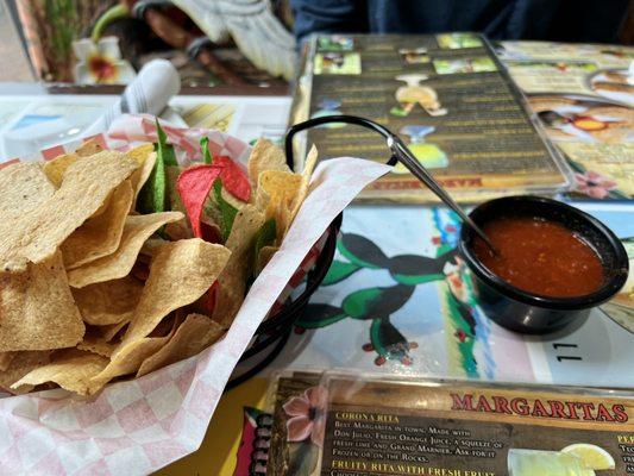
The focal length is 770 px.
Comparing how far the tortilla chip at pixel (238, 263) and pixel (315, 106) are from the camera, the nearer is the tortilla chip at pixel (238, 263).
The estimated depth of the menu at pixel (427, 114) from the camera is 27.0 in.
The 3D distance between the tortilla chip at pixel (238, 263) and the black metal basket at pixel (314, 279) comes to 1.8 in.
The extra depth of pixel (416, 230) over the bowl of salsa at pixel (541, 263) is 3.4 in.
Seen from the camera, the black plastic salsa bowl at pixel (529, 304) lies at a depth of 17.2 in.
